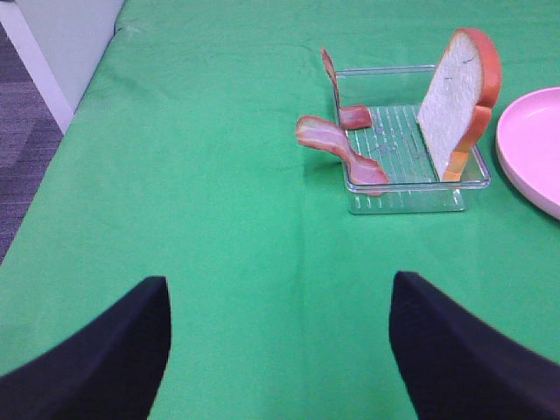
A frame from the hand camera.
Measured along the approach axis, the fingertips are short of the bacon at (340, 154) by 0.301 m.
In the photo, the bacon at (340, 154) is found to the right of the gripper.
